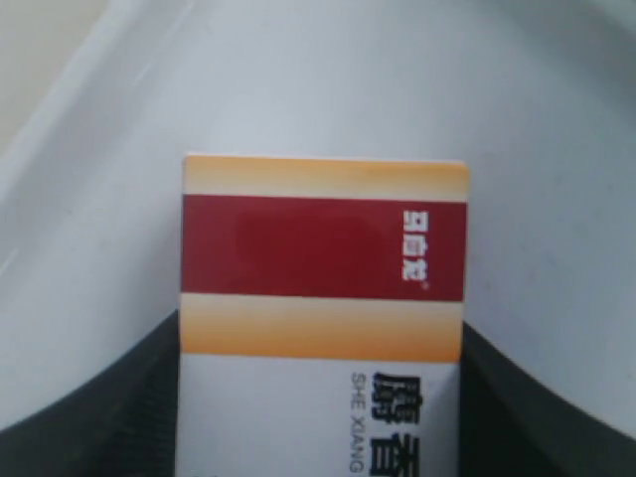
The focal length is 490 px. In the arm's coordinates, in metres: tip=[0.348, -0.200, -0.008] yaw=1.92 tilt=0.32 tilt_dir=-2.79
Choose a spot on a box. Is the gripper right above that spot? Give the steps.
Box: at (323, 257)
Going straight down, the gripper lands at: (322, 346)
Offset right in the picture ≈ -0.001 m
Offset up in the picture ≈ 0.025 m
Picture right, in the arm's axes = (cos(yaw), sin(yaw)) = (cos(1.92), sin(1.92)) = (-0.342, 0.940)
Picture up, in the arm's axes = (-sin(yaw), cos(yaw)) = (-0.940, -0.342)
Move = offset right × picture right + offset up × picture up = -0.001 × (-0.342, 0.940) + 0.025 × (-0.940, -0.342) = (-0.023, -0.009) m
New position = tip + move = (0.348, -0.200) + (-0.023, -0.009) = (0.325, -0.209) m
Distance to move = √((-0.023)² + (-0.009)²) = 0.025 m
Lined up (within 0.02 m)? 0.025 ≥ 0.02, so no
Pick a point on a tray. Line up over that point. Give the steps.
Tray: at (347, 80)
Going straight down, the gripper lands at: (322, 346)
Offset right in the picture ≈ 0.006 m
Offset up in the picture ≈ 0.068 m
Picture right, in the arm's axes = (cos(yaw), sin(yaw)) = (cos(1.92), sin(1.92)) = (-0.342, 0.940)
Picture up, in the arm's axes = (-sin(yaw), cos(yaw)) = (-0.940, -0.342)
Move = offset right × picture right + offset up × picture up = 0.006 × (-0.342, 0.940) + 0.068 × (-0.940, -0.342) = (-0.066, -0.018) m
New position = tip + move = (0.348, -0.200) + (-0.066, -0.018) = (0.282, -0.218) m
Distance to move = √((-0.066)² + (-0.018)²) = 0.068 m
Lined up to begin with (within 0.02 m)? 0.068 ≥ 0.02, so no
